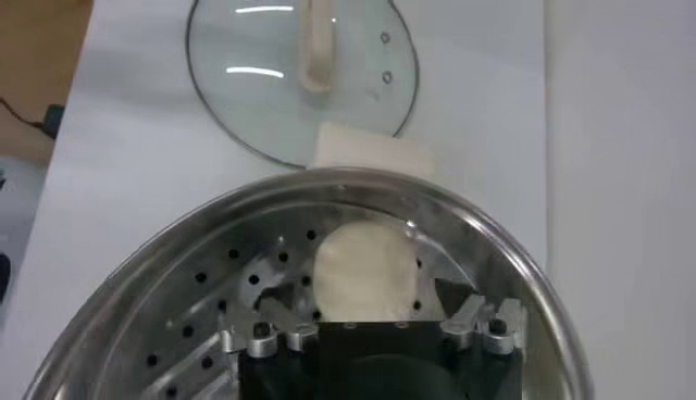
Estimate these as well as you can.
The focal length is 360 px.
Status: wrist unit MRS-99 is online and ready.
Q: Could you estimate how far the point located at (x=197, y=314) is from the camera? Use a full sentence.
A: The picture puts the point located at (x=197, y=314) at a depth of 9.5 in.
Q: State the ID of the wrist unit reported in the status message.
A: MRS-99
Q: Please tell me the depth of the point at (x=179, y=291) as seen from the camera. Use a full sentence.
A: The z-distance from the camera to the point at (x=179, y=291) is 8.9 in.
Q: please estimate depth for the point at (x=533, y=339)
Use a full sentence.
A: From the lens, the point at (x=533, y=339) is about 9.3 in away.
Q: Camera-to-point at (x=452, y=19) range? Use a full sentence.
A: Relative to the camera, the point at (x=452, y=19) sits at a depth of 20.3 in.
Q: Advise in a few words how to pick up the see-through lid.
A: Lift it gently by its handle.
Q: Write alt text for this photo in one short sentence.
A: A gripper reaches over a pale round item in a perforated metal steamer, with a glass lid lying nearby.
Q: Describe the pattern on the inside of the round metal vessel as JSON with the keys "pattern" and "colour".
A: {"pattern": "small round holes", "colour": "dark"}
